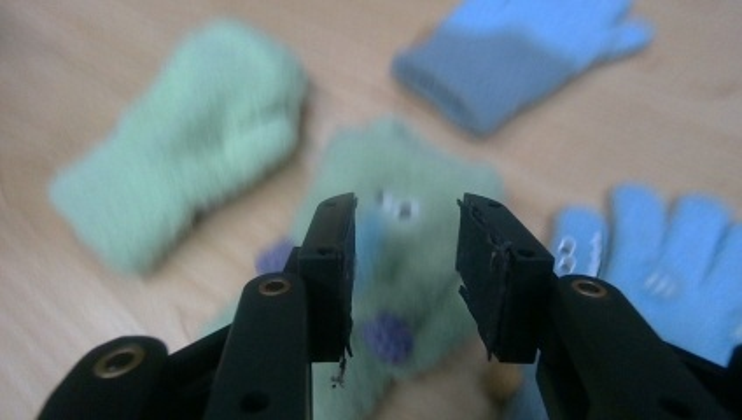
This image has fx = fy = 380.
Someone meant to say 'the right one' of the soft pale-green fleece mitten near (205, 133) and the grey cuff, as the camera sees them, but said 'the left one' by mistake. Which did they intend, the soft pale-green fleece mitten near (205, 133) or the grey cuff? The grey cuff.
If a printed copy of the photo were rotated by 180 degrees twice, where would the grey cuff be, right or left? Right.
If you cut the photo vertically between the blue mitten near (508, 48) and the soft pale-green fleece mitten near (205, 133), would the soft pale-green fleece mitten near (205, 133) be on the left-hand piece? Yes.
